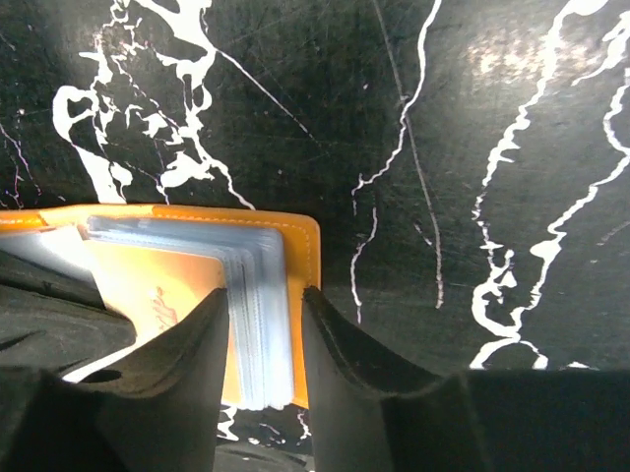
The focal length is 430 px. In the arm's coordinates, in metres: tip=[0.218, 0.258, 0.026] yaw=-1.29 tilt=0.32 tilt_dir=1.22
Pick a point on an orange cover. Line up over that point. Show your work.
Orange cover: at (298, 230)
Where the gripper would land: (264, 294)
Offset right in the picture ≈ 0.009 m
Offset up in the picture ≈ 0.024 m
Picture right, in the arm's axes = (cos(yaw), sin(yaw)) = (cos(-1.29), sin(-1.29)) = (0.277, -0.961)
Picture up, in the arm's axes = (-sin(yaw), cos(yaw)) = (0.961, 0.277)
Move = offset right * picture right + offset up * picture up = 0.009 * (0.277, -0.961) + 0.024 * (0.961, 0.277) = (0.026, -0.002) m
New position = tip + move = (0.218, 0.258) + (0.026, -0.002) = (0.244, 0.256) m
Distance to move = sqrt(0.026^2 + (-0.002)^2) = 0.026 m
Lined up already (within 0.02 m)? 0.026 >= 0.02, so no
